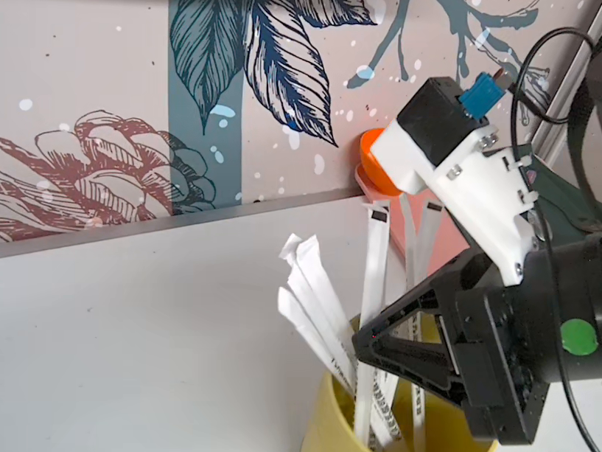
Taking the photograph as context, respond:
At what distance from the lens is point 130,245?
0.562m

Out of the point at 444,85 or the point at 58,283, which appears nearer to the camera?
the point at 444,85

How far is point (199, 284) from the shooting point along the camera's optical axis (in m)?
0.539

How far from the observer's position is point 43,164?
21.46 inches

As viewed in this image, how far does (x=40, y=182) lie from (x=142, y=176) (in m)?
0.097

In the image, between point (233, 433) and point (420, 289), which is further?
point (233, 433)

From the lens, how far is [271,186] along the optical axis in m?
0.691

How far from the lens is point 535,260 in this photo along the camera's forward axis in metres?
0.208

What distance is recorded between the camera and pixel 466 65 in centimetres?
72.4

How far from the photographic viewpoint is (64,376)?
1.473 feet

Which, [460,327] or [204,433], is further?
[204,433]

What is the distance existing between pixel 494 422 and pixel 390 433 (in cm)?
13.6

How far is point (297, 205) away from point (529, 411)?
50.8 cm

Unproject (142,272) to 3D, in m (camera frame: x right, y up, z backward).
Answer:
(-0.157, -0.044, -0.539)

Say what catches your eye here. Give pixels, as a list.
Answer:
- straws (376, 279)

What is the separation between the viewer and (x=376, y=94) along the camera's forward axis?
684mm

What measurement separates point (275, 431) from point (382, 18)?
464 millimetres

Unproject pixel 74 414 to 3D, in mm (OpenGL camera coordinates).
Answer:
(-176, -140, -428)
